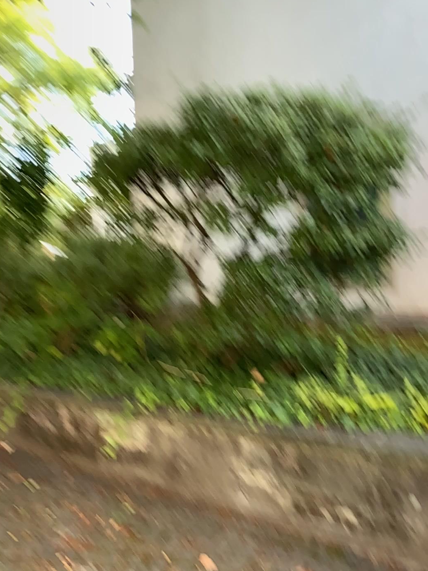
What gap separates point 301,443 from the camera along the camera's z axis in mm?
2749

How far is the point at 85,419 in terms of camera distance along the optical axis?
3784 millimetres

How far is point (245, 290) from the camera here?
126 inches

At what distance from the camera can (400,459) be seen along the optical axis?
7.94 feet

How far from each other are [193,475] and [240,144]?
1588 mm

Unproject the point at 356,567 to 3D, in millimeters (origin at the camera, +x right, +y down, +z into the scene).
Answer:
(547, 1077, 2475)

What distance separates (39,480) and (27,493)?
164 millimetres

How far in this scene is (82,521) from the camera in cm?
299

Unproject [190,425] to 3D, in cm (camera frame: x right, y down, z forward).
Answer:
(-12, 69, 322)

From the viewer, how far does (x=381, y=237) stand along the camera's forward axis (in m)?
2.87

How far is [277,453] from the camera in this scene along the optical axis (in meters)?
2.83

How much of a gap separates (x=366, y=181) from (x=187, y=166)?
0.93 meters

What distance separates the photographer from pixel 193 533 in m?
2.83

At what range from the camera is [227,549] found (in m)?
2.68

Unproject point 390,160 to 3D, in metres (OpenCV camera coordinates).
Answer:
(0.78, -0.55, 2.91)
